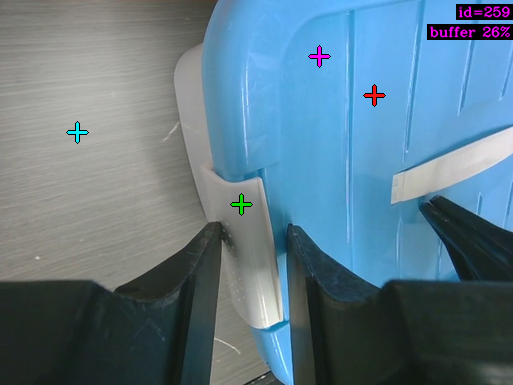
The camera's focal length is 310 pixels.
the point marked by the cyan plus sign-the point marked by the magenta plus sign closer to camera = point marked by the magenta plus sign
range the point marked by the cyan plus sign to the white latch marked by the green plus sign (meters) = 0.19
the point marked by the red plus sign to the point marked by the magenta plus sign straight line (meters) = 0.04
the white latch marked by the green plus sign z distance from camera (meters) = 0.13
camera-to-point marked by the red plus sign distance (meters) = 0.15
